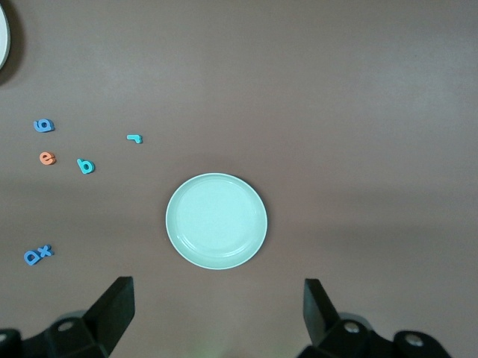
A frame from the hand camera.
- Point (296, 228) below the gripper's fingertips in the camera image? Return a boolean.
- False
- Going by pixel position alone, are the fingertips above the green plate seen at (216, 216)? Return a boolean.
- False
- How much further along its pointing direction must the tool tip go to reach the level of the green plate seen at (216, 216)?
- 41.3 cm
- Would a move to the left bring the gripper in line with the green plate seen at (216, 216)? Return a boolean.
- True
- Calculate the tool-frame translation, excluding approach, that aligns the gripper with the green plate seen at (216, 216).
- 3.3 cm to the left; 6.2 cm down
